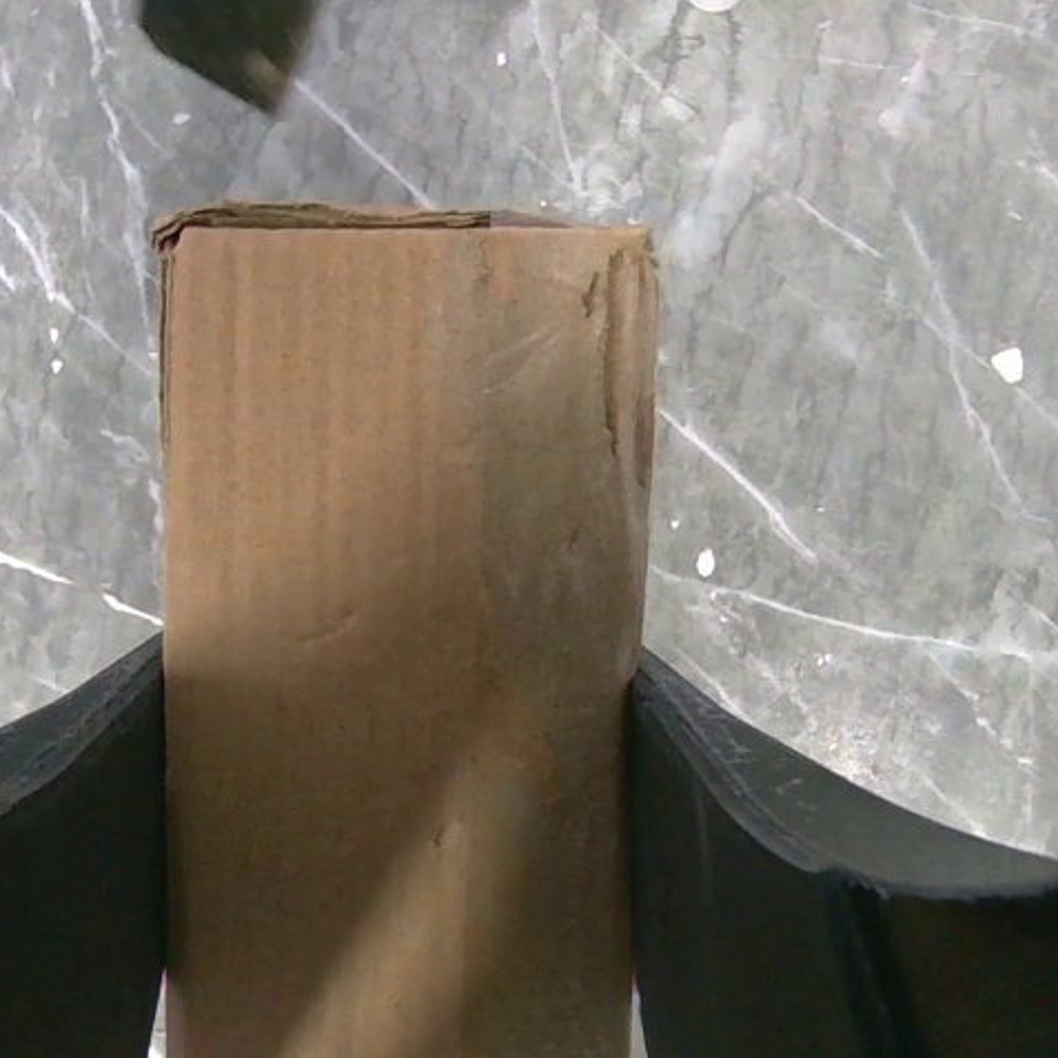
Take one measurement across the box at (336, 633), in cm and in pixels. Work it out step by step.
Real size ≈ 6.0 cm
Opposite edges: (167, 633), (637, 633)
Size in the image = 637 - 167 = 470 px
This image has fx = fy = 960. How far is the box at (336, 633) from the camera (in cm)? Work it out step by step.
Depth = focal length × real size / size in the image = 960 × 6.0 / 470 = 12.3 cm
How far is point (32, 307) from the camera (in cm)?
32.9
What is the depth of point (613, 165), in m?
0.30
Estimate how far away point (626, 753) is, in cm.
12.5
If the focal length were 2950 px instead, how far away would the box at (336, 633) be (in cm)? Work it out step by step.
Depth = focal length × real size / size in the image = 2950 × 6.0 / 470 = 37.7 cm
